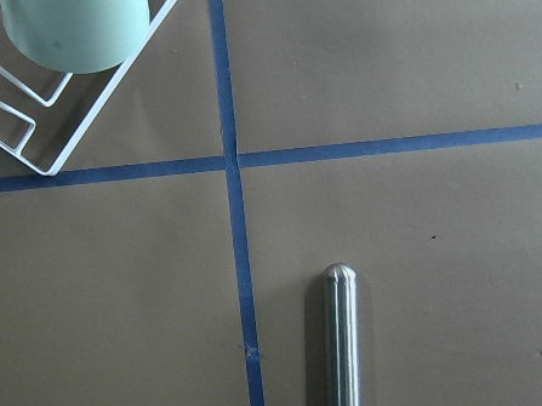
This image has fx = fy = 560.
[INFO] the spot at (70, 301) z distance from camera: 37.8cm
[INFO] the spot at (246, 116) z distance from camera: 39.0cm
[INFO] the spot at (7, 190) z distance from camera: 37.7cm
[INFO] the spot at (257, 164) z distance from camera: 39.0cm
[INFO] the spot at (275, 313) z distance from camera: 38.9cm
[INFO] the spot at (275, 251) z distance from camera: 39.0cm
